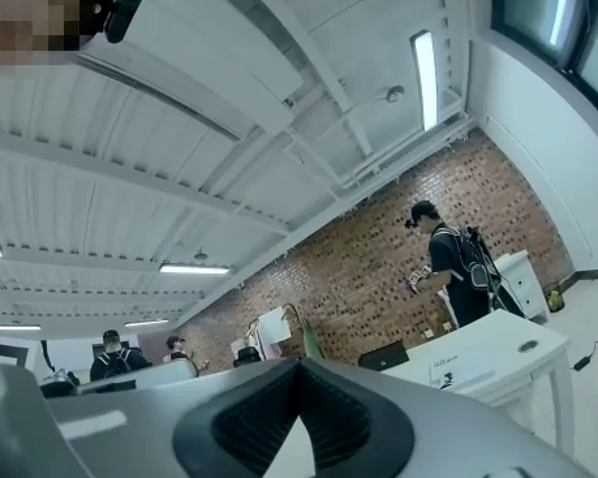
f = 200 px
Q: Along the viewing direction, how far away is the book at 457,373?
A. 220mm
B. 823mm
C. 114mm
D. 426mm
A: D. 426mm
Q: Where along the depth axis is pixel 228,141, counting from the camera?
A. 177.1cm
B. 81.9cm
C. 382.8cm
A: A. 177.1cm
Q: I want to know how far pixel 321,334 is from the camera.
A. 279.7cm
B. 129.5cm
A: A. 279.7cm
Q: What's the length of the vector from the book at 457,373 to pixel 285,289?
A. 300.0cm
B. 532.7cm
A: A. 300.0cm
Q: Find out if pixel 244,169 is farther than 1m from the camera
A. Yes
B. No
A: A. Yes
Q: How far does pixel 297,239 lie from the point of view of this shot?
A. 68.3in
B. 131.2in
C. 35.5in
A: B. 131.2in
